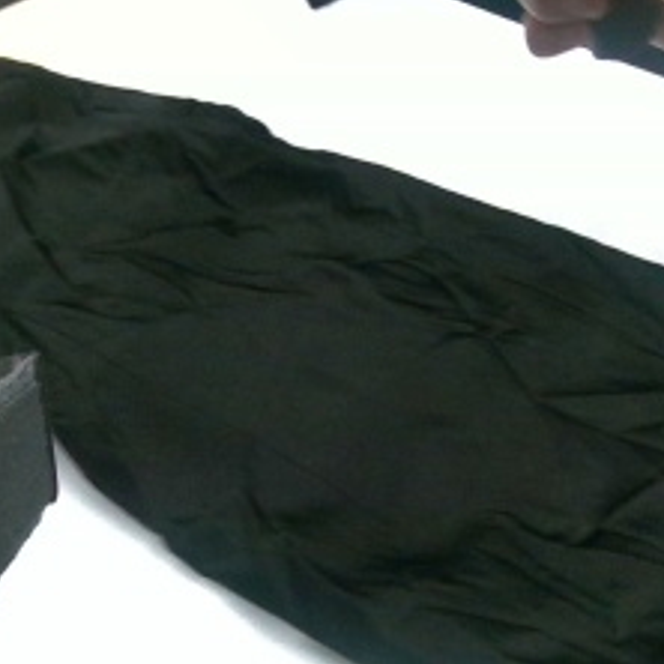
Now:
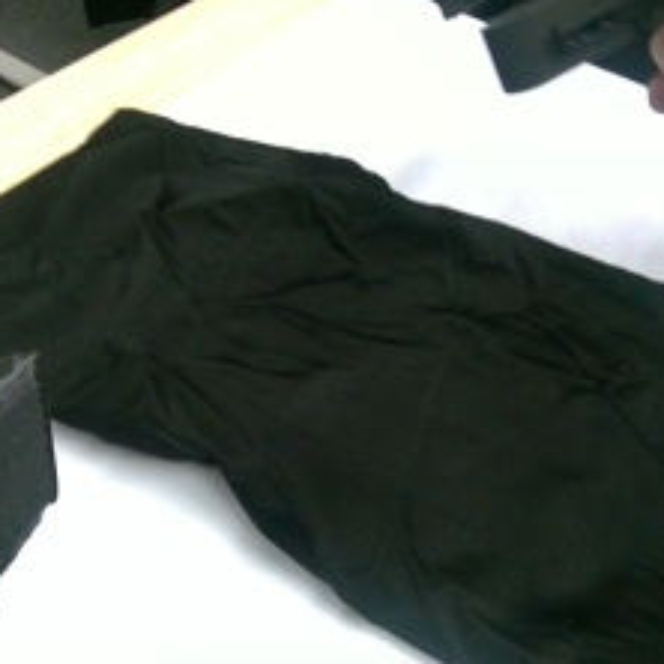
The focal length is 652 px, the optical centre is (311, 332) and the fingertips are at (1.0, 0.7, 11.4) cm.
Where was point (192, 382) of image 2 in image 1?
[22, 325]
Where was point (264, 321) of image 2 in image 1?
[117, 267]
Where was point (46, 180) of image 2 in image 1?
out of view
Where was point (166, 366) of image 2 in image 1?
out of view
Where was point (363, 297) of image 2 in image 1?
[231, 243]
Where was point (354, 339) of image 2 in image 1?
[215, 285]
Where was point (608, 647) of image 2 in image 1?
[451, 594]
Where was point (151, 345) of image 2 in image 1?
out of view
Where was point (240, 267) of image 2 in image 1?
[103, 214]
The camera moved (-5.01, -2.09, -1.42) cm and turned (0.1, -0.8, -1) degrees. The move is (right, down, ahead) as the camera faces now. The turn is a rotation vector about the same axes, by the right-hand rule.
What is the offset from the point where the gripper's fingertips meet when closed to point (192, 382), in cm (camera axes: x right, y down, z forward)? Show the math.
In image 1: (22, 325)
Lens distortion: small
Without the rotation = (22, 325) rotated by (-0.1, 0.8, 1) degrees = (33, 321)
Parallax in x = 33 - 192 = -159 px
Pixels from centre = 33 - 311 = -278 px
Depth = (focal length * move right - pixels from centre * move ahead) / parallax = (652 * (-5.01) - (-278) * (-1.42)) / (-159) = (-3266.52 - 394.76) / (-159) = -3661.28 / (-159) = 23.0 cm
Right of the camera = (x - centre x) * depth / focal length = (192 - 311) * 23.0 / 652 = -4.2 cm
Down from the camera = (y - centre y) * depth / focal length = (382 - 332) * 23.0 / 652 = 1.8 cm
Offset = (right, down, depth) - fingertips = (-4.2, 1.8, 23.0) - (1.0, 0.7, 11.4) = (-5.2, 1.1, 11.6) cm
Between the fingers? no
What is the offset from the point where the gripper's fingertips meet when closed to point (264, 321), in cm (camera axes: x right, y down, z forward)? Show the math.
In image 1: (117, 267)
Lens distortion: small
Without the rotation = (117, 267) rotated by (-0.1, 0.8, 1) degrees = (128, 265)
Parallax in x = 128 - 264 = -136 px
Pixels from centre = 128 - 311 = -183 px
Depth = (focal length * move right - pixels from centre * move ahead) / parallax = (652 * (-5.01) - (-183) * (-1.42)) / (-136) = (-3266.52 - 259.86) / (-136) = -3526.38 / (-136) = 25.9 cm
Right of the camera = (x - centre x) * depth / focal length = (264 - 311) * 25.9 / 652 = -1.9 cm
Down from the camera = (y - centre y) * depth / focal length = (321 - 332) * 25.9 / 652 = -0.4 cm
Offset = (right, down, depth) - fingertips = (-1.9, -0.4, 25.9) - (1.0, 0.7, 11.4) = (-2.9, -1.1, 14.5) cm
Between the fingers? no
